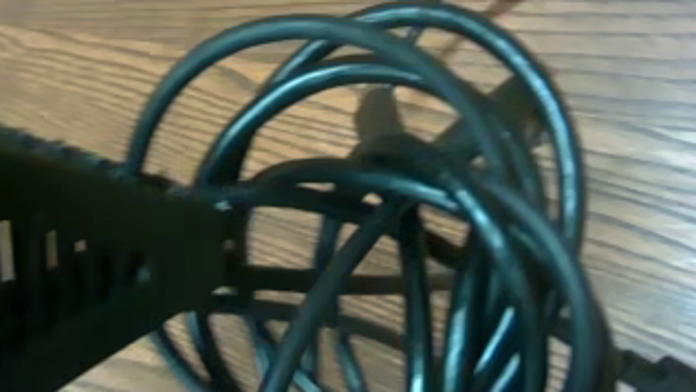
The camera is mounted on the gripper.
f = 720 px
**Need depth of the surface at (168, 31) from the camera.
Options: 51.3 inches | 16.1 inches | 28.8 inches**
16.1 inches

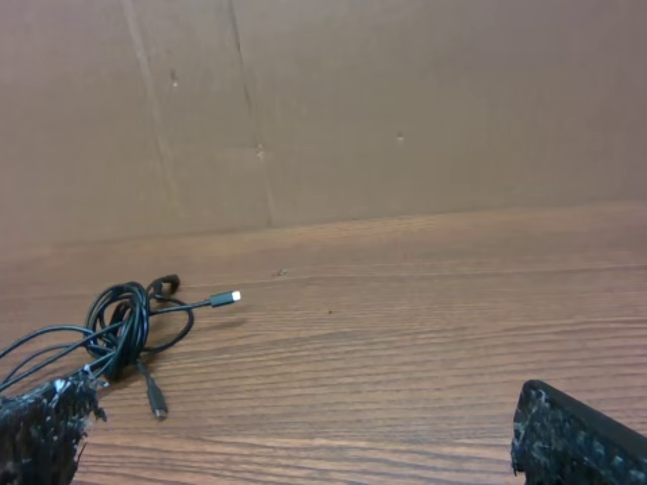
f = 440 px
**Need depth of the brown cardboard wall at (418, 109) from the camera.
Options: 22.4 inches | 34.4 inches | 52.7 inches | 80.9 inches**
22.4 inches

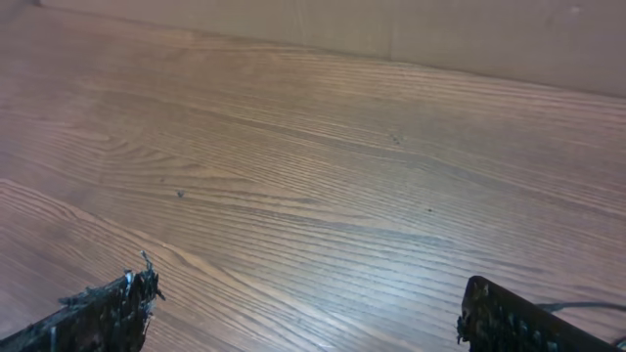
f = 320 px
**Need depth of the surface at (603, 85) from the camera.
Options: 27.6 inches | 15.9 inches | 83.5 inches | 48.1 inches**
15.9 inches

